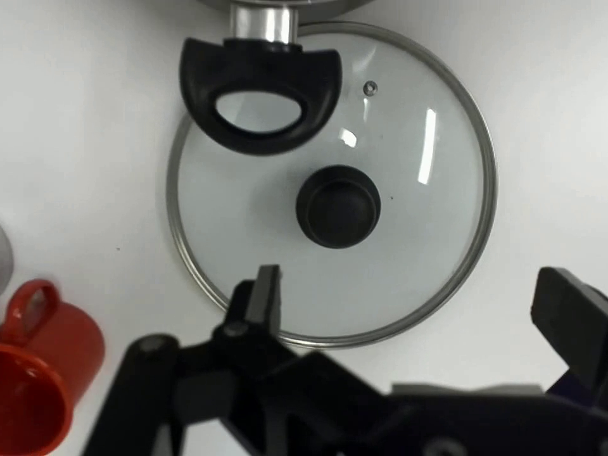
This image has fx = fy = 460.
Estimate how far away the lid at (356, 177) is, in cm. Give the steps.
Actual size ≈ 25.3 cm
Edges: (207, 294), (466, 92)
Apparent size = √((466 − 207)² + (294 − 92)²) = 328 px
Distance = focal length × actual size ÷ apparent size = 460 × 25.3 ÷ 328 = 35.5 cm
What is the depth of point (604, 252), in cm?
38.0
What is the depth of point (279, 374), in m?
0.092
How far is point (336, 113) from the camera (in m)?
0.341
